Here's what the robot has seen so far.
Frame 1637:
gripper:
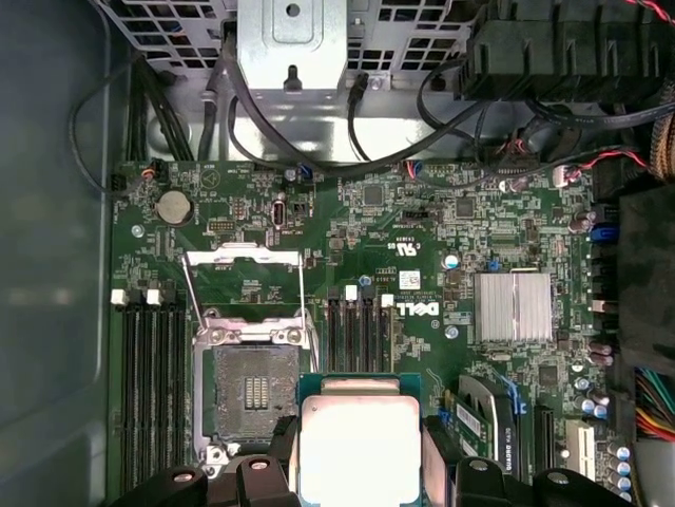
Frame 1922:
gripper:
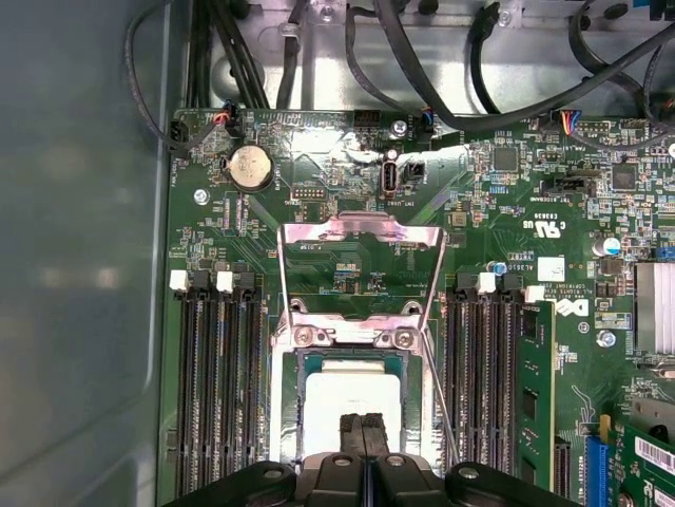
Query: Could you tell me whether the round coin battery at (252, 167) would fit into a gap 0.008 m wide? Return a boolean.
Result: false
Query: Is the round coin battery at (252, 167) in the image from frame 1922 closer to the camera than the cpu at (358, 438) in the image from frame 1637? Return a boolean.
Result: false
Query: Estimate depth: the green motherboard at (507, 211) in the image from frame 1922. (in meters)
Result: 0.202
